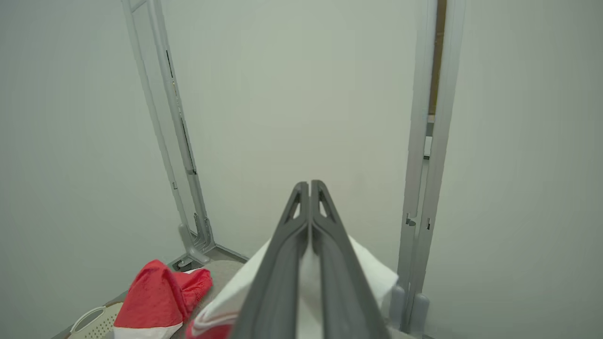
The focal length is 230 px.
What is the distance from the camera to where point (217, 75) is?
2.180ft

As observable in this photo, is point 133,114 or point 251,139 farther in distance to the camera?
point 133,114

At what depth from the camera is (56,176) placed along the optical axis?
0.628m

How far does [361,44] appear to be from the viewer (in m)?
0.443

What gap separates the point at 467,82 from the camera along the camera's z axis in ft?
1.245

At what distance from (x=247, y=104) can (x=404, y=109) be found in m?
0.404

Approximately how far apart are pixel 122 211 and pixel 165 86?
447 mm

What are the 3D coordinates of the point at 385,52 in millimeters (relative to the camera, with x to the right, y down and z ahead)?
(155, -214, 426)

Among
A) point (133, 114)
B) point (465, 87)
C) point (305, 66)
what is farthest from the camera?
point (133, 114)

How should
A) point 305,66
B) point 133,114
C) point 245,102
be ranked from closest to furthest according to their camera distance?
1. point 305,66
2. point 245,102
3. point 133,114

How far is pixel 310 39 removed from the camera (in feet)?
1.616

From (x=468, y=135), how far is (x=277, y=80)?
1.372 ft

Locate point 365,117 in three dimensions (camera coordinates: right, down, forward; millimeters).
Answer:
(133, -106, 484)

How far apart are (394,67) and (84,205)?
3.012 feet

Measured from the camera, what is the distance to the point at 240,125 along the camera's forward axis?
680mm

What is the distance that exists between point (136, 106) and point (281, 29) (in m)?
0.567

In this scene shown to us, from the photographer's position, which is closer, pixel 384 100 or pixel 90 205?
pixel 384 100

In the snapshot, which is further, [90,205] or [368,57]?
[90,205]

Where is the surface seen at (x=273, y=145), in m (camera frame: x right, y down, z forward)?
(-0.075, -0.062, 0.638)

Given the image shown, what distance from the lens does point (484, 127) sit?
0.384 meters

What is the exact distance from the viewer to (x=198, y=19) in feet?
2.077

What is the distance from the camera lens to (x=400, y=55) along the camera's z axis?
16.39 inches

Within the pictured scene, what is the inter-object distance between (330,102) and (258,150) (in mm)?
263
